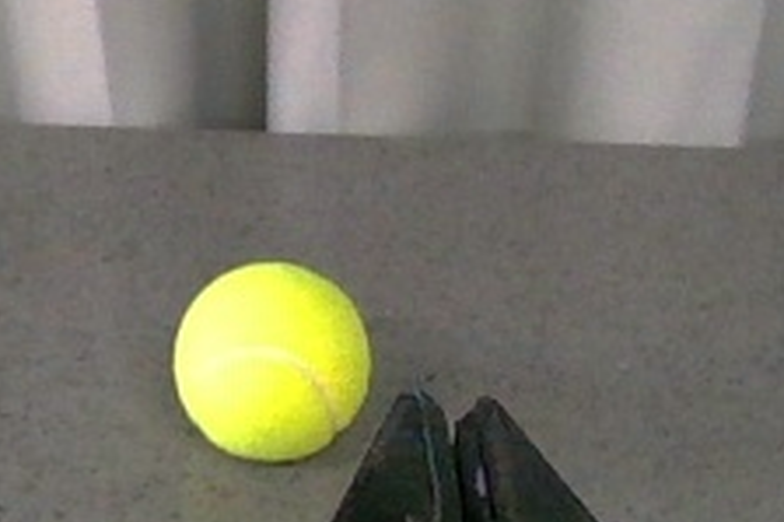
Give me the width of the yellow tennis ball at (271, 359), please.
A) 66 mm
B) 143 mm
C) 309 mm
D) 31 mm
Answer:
A
